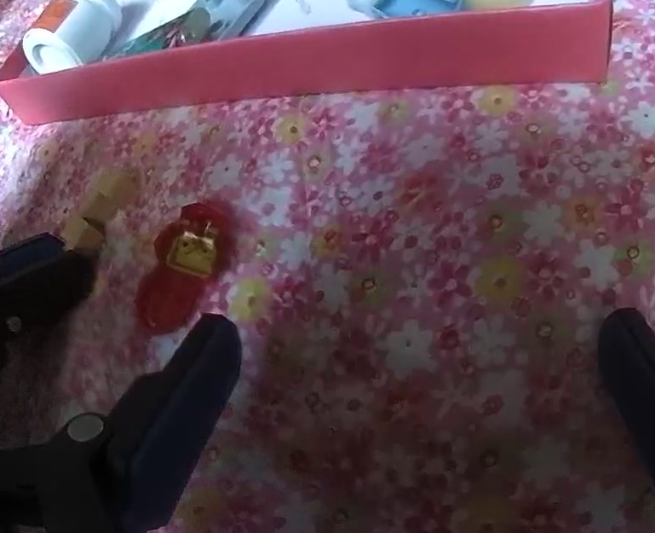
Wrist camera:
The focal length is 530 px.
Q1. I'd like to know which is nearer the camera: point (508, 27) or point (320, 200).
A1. point (508, 27)

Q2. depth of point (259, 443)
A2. 5.0 inches

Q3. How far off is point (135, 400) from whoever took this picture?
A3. 3.5 inches

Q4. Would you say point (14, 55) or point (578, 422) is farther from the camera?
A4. point (14, 55)

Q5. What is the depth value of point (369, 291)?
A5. 5.3 inches

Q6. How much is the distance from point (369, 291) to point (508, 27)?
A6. 3.2 inches

